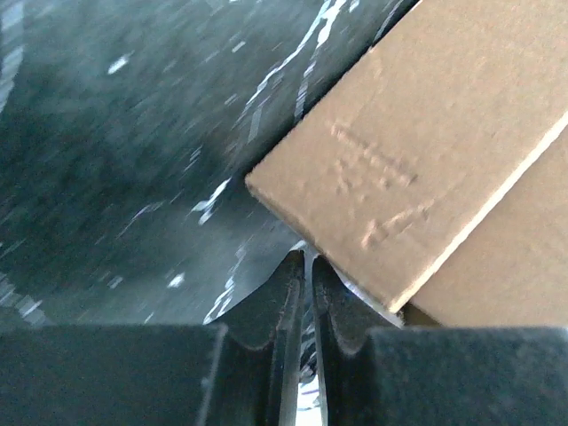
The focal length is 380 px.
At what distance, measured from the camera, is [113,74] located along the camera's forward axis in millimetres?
76

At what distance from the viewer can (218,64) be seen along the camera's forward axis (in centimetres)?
9.1

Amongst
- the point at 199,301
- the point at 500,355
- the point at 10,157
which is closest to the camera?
the point at 500,355

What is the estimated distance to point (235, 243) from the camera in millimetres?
150

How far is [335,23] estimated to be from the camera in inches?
4.25

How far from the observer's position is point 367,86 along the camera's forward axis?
120mm

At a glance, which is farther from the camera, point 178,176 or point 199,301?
point 199,301

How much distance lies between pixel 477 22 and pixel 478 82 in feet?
0.073

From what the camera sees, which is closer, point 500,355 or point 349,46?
point 500,355

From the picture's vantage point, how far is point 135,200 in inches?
3.95

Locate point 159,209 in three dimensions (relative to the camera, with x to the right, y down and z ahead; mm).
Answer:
(-34, -1, 109)

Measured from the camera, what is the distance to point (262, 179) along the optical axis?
0.121m

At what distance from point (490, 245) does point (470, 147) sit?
29 millimetres

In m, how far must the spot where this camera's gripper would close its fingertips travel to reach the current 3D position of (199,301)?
0.048

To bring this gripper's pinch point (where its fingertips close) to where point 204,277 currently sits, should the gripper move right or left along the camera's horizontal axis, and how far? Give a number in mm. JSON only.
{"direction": "left", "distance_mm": 39}

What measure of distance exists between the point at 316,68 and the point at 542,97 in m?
0.065

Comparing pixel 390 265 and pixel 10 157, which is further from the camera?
pixel 390 265

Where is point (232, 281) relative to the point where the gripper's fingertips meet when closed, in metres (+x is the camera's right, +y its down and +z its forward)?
(-0.031, 0.011, 0.019)

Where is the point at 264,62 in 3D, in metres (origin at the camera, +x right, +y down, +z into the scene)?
(-0.005, -0.039, 0.100)

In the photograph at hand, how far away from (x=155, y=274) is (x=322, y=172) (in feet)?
0.207

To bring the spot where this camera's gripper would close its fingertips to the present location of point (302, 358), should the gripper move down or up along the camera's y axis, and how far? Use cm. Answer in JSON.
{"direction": "down", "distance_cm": 13.2}

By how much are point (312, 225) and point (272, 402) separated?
5.8cm

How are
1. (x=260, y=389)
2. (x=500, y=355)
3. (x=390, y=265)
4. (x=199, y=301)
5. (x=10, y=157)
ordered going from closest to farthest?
1. (x=500, y=355)
2. (x=260, y=389)
3. (x=10, y=157)
4. (x=390, y=265)
5. (x=199, y=301)

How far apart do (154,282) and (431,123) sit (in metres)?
0.101

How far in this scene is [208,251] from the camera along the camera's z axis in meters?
0.140

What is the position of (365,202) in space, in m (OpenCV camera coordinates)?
(0.023, -0.003, 0.109)

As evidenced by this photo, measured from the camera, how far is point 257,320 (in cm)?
8.2
